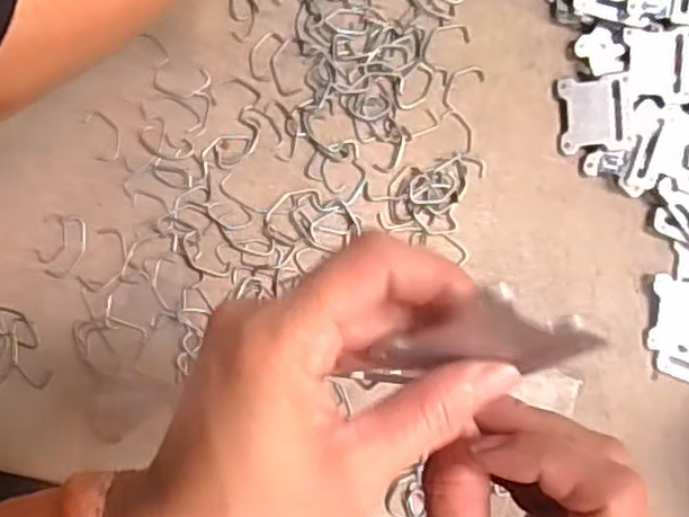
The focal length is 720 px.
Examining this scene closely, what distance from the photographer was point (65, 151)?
0.40 metres

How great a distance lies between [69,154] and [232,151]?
0.10 meters

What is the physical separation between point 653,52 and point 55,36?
0.42 meters

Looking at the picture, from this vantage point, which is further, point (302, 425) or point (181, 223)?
point (181, 223)

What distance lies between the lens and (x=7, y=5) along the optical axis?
0.19m

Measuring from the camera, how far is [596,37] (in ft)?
1.72

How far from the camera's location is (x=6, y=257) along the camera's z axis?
390 mm

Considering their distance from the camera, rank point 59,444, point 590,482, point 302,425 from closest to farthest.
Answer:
point 302,425 → point 590,482 → point 59,444

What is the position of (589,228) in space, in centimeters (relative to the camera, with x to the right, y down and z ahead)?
(15.4, -1.9, 51.3)

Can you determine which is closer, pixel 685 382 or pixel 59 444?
pixel 59 444

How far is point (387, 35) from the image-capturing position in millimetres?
481

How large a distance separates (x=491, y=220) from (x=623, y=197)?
9.5cm

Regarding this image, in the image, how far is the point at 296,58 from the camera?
18.07 inches

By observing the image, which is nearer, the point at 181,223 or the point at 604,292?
the point at 181,223

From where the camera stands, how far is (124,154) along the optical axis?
1.368ft

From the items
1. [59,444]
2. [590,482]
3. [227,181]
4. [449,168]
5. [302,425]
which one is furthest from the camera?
[449,168]

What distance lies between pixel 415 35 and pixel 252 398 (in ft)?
1.17

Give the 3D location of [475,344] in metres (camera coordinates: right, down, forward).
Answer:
(0.035, 0.024, 0.216)

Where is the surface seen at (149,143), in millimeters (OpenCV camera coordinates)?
(-118, -69, 422)

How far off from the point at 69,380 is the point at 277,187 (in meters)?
0.17

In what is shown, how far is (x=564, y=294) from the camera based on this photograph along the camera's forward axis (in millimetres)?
500

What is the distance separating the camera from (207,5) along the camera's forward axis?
44.4 cm
